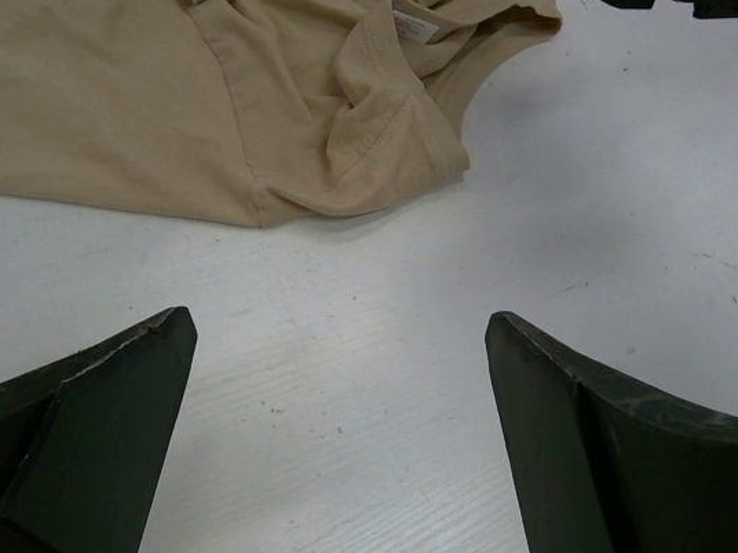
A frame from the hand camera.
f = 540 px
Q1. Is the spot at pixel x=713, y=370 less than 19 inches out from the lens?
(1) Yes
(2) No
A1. 1

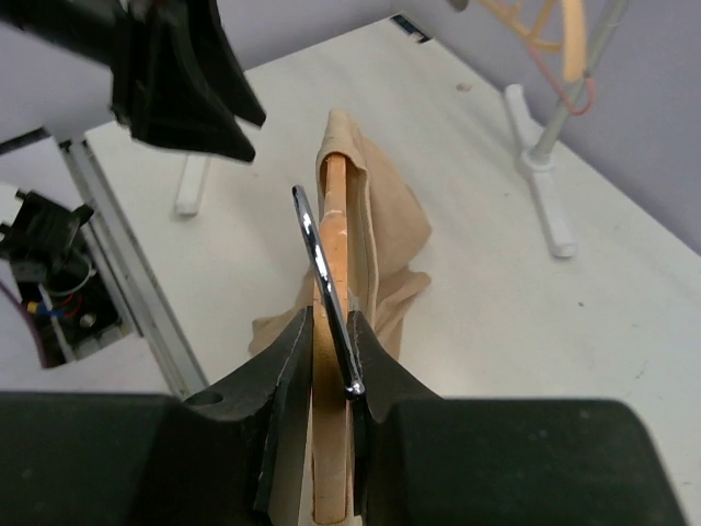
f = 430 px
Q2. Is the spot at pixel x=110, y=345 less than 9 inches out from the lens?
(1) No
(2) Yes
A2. 1

